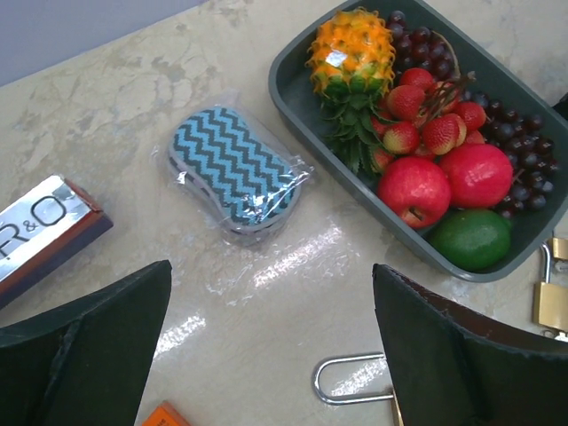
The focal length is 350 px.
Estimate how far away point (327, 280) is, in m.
0.391
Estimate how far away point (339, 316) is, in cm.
38.1
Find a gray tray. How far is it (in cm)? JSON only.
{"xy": [296, 102], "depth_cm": 44.6}
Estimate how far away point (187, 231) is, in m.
0.391
